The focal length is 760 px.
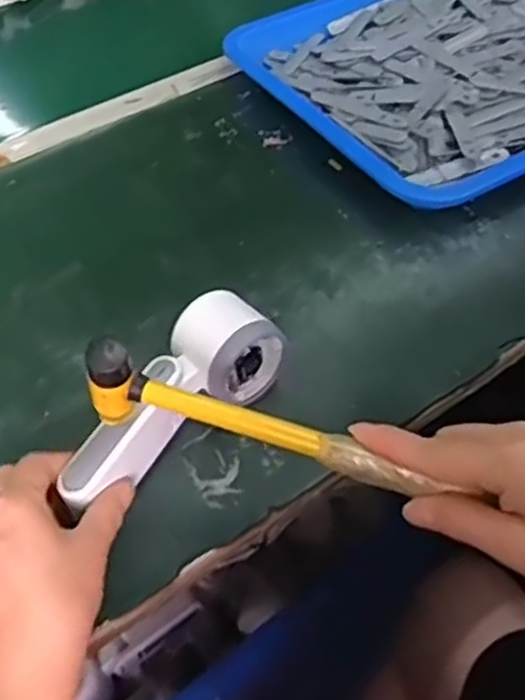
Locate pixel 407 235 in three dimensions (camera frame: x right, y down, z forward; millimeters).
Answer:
(113, -92, 605)

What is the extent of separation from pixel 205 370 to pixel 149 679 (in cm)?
43.9

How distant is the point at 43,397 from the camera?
0.509m

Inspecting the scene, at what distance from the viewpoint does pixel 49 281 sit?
58.3 centimetres

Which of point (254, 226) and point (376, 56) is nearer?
point (254, 226)

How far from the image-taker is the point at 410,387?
0.516 metres

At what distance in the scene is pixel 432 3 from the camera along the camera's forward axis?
0.773 meters

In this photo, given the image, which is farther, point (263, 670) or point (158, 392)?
point (263, 670)

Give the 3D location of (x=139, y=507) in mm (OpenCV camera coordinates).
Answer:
(-73, 89, 462)

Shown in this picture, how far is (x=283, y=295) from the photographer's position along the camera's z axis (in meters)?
0.571

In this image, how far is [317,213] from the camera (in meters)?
0.635

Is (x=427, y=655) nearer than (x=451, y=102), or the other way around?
(x=451, y=102)

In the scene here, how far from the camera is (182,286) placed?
57.7 centimetres

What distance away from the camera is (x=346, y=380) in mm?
522

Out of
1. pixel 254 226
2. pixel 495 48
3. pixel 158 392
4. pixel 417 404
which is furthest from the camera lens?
pixel 495 48

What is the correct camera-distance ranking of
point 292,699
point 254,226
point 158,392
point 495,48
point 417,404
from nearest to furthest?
1. point 158,392
2. point 417,404
3. point 254,226
4. point 495,48
5. point 292,699

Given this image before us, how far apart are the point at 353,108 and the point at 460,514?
408mm

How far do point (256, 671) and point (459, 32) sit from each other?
74.5 cm

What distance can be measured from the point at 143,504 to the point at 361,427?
0.141 meters

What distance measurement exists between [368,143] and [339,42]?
18.9 centimetres

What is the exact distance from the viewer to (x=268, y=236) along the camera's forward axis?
613mm

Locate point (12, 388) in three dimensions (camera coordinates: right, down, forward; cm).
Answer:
(-17.1, 2.5, 51.6)

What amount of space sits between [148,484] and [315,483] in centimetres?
9.8
